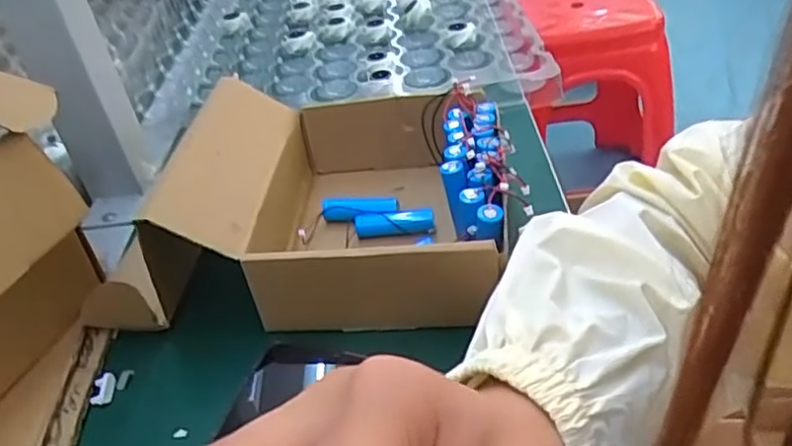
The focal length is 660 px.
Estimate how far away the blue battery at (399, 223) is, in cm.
42.3
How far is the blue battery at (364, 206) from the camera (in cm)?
43.6
